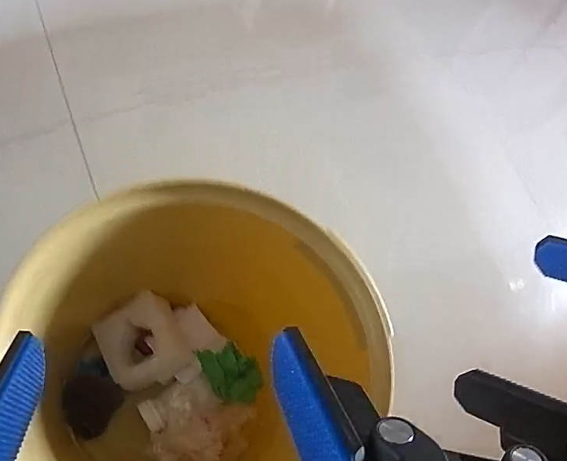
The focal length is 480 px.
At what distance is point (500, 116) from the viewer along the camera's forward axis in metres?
0.967

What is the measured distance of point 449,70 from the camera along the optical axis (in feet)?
3.194

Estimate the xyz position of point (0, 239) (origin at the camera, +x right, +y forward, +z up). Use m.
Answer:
(-0.358, 0.532, -0.013)

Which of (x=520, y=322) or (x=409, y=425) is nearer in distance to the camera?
(x=409, y=425)

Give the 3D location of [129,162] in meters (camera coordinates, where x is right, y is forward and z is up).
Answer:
(-0.214, 0.637, 0.096)

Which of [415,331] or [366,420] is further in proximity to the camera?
[415,331]

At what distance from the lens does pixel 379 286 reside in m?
0.686

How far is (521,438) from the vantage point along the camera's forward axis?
119mm

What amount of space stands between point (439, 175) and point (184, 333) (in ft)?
1.769

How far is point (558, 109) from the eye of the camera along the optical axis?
1.094 m

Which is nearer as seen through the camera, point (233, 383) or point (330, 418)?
point (330, 418)

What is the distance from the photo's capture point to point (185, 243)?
417 millimetres

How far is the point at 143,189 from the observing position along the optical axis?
1.095ft

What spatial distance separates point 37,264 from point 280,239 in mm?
187

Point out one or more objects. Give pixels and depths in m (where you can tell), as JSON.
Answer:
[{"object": "brown sock", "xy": [91, 401], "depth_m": 0.468}, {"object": "clear plastic wad", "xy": [196, 436]}, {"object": "green crumpled paper", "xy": [233, 372], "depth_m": 0.501}, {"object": "yellow trash bucket", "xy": [344, 261], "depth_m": 0.363}]

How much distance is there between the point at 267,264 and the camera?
16.63 inches

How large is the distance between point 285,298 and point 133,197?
0.583ft

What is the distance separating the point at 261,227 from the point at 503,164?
2.343ft
